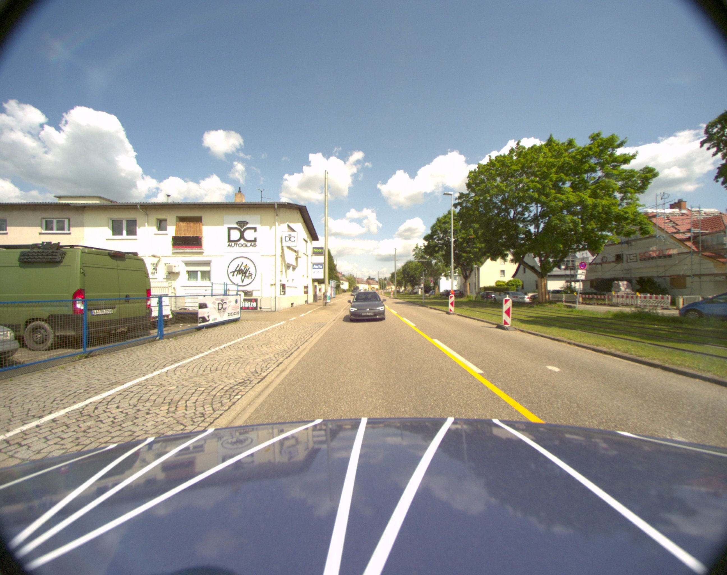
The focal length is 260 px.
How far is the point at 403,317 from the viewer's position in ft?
48.8

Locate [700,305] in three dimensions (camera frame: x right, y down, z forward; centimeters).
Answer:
(1549, 72, 1178)

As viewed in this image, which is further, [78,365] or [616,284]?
[616,284]

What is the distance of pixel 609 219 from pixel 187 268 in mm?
31714

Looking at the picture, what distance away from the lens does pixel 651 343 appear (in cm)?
786

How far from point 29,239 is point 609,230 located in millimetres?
43090

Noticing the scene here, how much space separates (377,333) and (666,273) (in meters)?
32.7

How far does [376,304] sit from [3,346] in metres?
10.8

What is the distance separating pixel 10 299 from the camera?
6.00m

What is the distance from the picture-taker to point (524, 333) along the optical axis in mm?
9125

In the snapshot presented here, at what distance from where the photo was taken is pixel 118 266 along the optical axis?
7.11 metres

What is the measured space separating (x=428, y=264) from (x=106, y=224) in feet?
168

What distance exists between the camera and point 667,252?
23.8m

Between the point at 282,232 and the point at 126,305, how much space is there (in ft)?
40.0

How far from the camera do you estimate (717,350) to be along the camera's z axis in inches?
266

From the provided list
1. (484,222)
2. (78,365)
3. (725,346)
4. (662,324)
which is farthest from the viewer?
(484,222)

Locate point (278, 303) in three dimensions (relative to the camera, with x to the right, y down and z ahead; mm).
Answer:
(-5885, 868, 17303)

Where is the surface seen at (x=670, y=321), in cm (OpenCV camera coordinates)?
(1377, 138, 1150)

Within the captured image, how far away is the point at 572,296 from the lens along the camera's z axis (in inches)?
1142

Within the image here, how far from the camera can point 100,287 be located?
660 centimetres

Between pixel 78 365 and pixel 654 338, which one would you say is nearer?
pixel 78 365

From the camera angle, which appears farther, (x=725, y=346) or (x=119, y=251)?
(x=119, y=251)

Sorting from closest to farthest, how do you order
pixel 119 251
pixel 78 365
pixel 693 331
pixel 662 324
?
1. pixel 78 365
2. pixel 693 331
3. pixel 662 324
4. pixel 119 251
